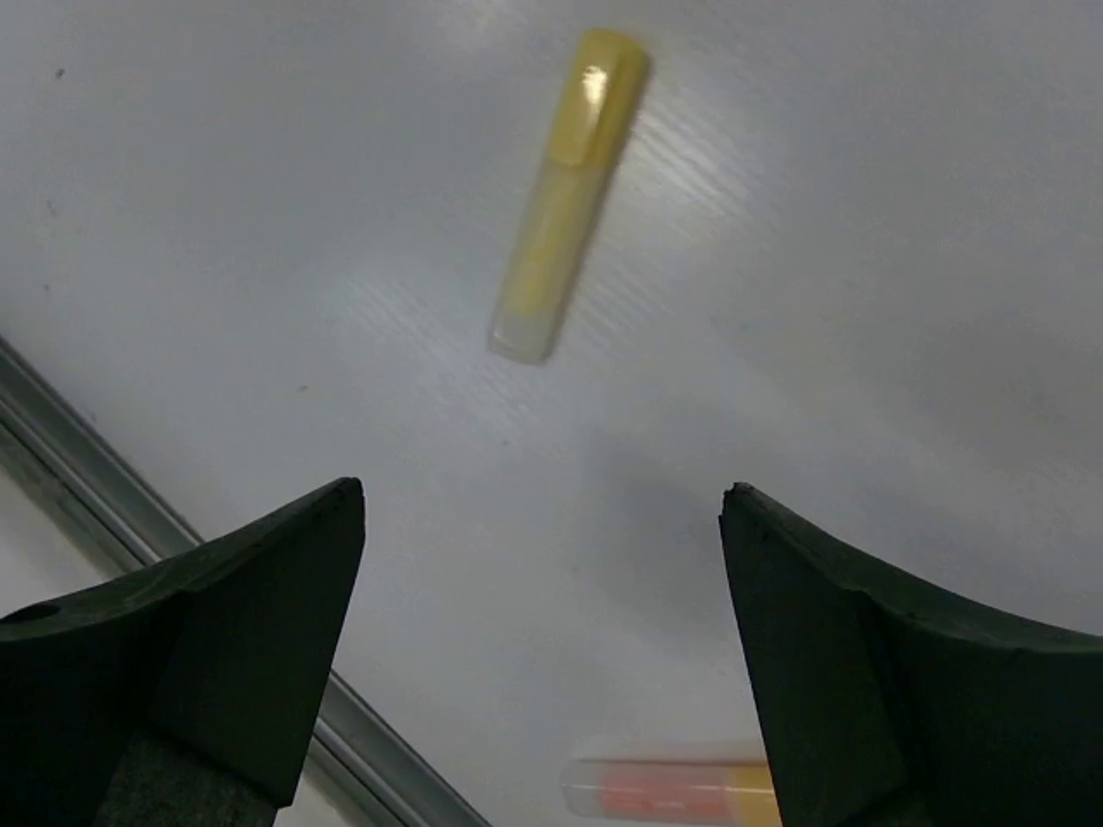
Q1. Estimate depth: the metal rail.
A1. Approximately 37.1 cm.

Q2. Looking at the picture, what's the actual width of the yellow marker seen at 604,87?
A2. Approximately 2.3 cm.

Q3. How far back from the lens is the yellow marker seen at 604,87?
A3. Approximately 22.4 cm.

